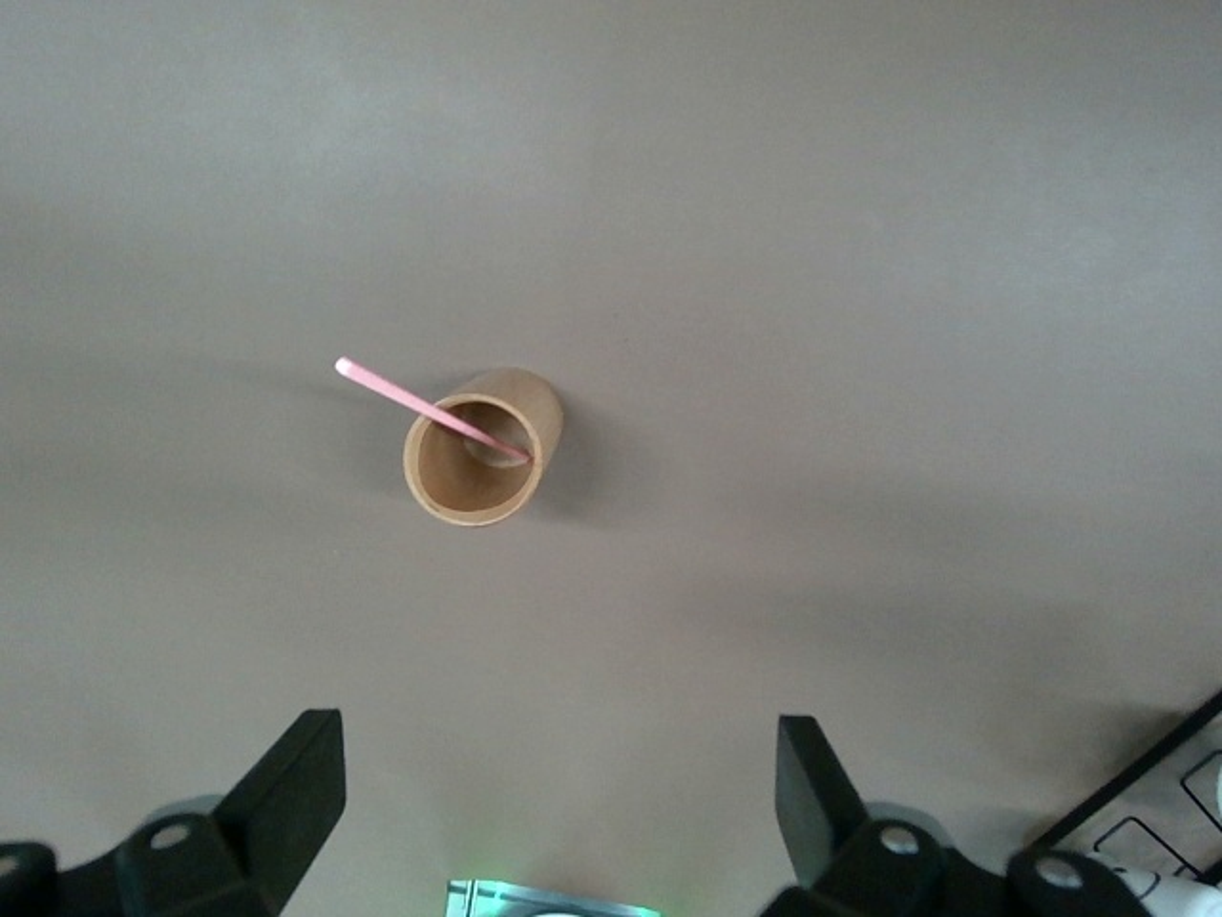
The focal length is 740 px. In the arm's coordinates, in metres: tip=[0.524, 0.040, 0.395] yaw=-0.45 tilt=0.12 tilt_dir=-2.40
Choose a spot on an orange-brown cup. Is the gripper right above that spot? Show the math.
Orange-brown cup: at (478, 461)
Where the gripper would land: (618, 422)
Error right in the image ≈ -0.102 m
Error up in the image ≈ -0.024 m
Image right, in the arm's axes = (cos(yaw), sin(yaw)) = (cos(-0.45), sin(-0.45)) = (0.900, -0.435)
Image up, in the arm's axes = (-sin(yaw), cos(yaw)) = (0.435, 0.900)
Move = error right * image right + error up * image up = -0.102 * (0.900, -0.435) + (-0.024) * (0.435, 0.900) = (-0.102, 0.023) m
Target = tip + move = (0.524, 0.040) + (-0.102, 0.023) = (0.422, 0.063) m
Distance to move = sqrt((-0.102)^2 + 0.023^2) = 0.105 m
Lined up (within 0.02 m)? 0.105 >= 0.02, so no
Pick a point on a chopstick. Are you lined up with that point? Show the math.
Chopstick: at (424, 409)
Where the gripper would land: (618, 422)
Error right in the image ≈ -0.102 m
Error up in the image ≈ 0.033 m
Image right, in the arm's axes = (cos(yaw), sin(yaw)) = (cos(-0.45), sin(-0.45)) = (0.900, -0.435)
Image up, in the arm's axes = (-sin(yaw), cos(yaw)) = (0.435, 0.900)
Move = error right * image right + error up * image up = -0.102 * (0.900, -0.435) + 0.033 * (0.435, 0.900) = (-0.077, 0.074) m
Target = tip + move = (0.524, 0.040) + (-0.077, 0.074) = (0.447, 0.114) m
Distance to move = sqrt((-0.077)^2 + 0.074^2) = 0.107 m
Lined up (within 0.02 m)? 0.107 >= 0.02, so no
